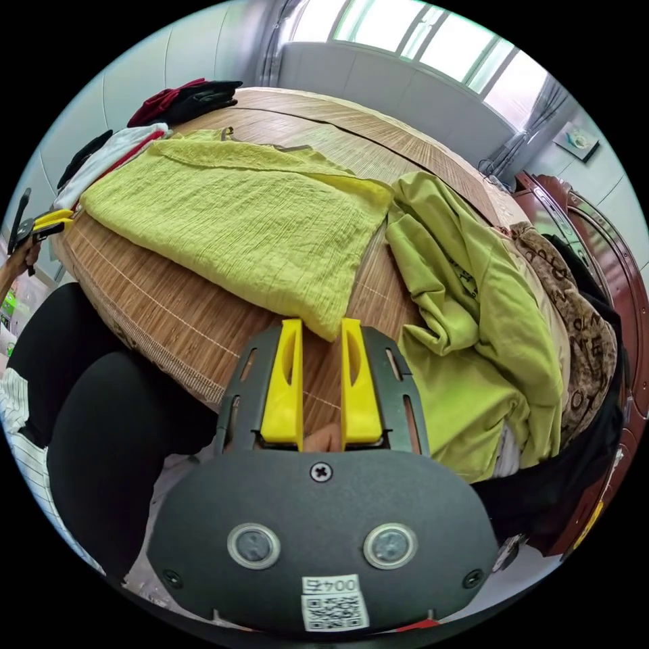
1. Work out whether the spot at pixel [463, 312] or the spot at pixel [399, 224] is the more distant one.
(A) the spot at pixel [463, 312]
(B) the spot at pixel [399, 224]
(B) the spot at pixel [399, 224]
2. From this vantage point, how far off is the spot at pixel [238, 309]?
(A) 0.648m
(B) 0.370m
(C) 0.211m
(C) 0.211m
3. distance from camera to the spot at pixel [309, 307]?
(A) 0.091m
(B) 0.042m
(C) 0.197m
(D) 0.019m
(C) 0.197m
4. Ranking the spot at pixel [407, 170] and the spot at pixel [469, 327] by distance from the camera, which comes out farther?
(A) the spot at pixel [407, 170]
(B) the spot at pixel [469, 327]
(A) the spot at pixel [407, 170]
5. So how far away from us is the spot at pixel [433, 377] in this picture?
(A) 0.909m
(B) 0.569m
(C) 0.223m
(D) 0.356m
(C) 0.223m
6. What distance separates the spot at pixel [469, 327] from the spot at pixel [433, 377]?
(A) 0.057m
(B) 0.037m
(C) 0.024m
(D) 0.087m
(D) 0.087m
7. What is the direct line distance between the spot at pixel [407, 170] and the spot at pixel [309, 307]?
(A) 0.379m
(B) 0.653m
(B) 0.653m
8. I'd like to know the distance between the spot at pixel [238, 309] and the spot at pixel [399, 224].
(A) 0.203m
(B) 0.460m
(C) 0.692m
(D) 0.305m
(D) 0.305m
